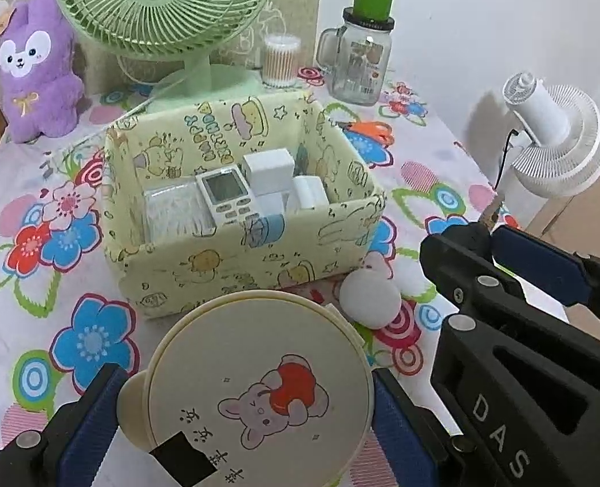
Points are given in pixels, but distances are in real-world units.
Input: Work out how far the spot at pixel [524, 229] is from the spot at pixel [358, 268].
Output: That's roughly 1368 millimetres.
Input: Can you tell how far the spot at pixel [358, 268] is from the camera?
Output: Somewhere near 314 millimetres.
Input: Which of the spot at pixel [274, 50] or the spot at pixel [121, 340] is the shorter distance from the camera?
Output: The spot at pixel [121, 340], by the look of it.
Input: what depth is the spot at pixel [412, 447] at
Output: Roughly 75 millimetres.
